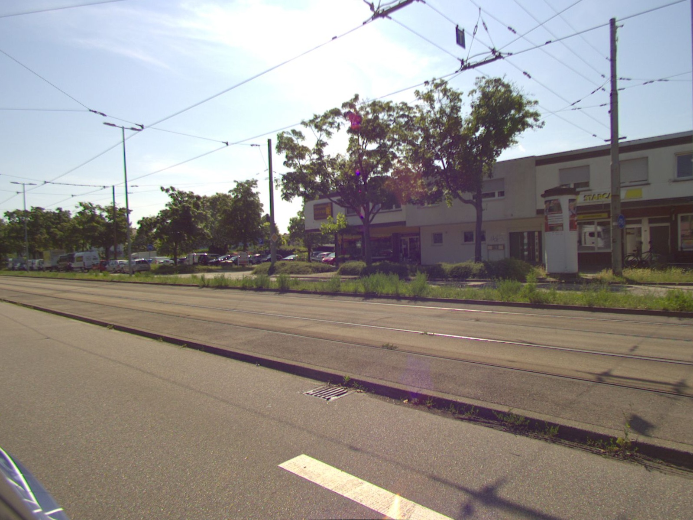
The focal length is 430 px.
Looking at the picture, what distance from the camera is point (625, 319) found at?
840 cm

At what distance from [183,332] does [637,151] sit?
2499 centimetres

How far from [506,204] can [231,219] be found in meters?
30.5

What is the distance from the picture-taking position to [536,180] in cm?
2685

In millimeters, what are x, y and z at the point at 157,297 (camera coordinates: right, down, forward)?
(-7474, 1454, 17403)

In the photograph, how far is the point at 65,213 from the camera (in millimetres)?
74714

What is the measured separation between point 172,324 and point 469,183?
16.6 metres

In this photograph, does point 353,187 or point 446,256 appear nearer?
point 353,187

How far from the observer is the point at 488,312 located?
9.86m

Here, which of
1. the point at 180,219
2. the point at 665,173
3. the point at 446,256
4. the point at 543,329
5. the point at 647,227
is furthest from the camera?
the point at 180,219

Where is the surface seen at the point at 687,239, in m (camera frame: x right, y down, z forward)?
(18.92, -1.09, 23.31)

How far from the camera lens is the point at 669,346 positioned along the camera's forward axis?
5983 millimetres

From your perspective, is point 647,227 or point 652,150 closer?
point 652,150

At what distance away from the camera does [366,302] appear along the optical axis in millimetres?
13049

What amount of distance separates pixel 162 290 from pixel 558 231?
19.1 meters

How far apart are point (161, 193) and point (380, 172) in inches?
1176

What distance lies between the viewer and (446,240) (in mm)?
33505

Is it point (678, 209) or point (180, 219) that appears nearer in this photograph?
point (678, 209)

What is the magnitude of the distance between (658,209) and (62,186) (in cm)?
3313

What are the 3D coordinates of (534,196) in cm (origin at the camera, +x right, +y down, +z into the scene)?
(1191, -392, 2692)

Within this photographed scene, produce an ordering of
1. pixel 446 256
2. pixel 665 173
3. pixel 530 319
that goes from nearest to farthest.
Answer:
pixel 530 319 → pixel 665 173 → pixel 446 256

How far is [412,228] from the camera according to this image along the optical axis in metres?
35.9

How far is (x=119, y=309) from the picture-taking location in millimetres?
14042
